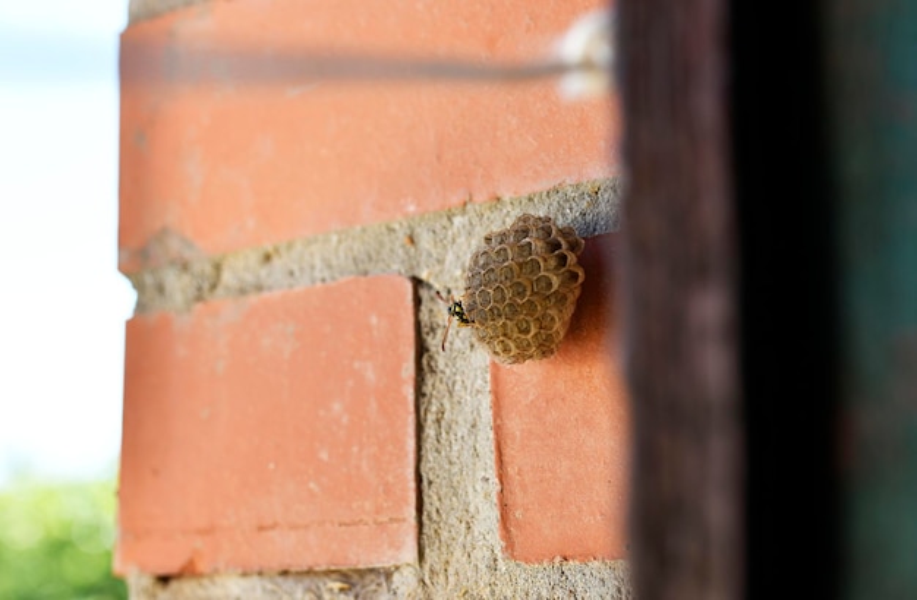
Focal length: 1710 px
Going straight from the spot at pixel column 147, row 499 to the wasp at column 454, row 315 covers 12cm.
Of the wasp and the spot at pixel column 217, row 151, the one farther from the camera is the spot at pixel column 217, row 151.
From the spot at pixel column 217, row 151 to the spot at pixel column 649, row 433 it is 25cm.
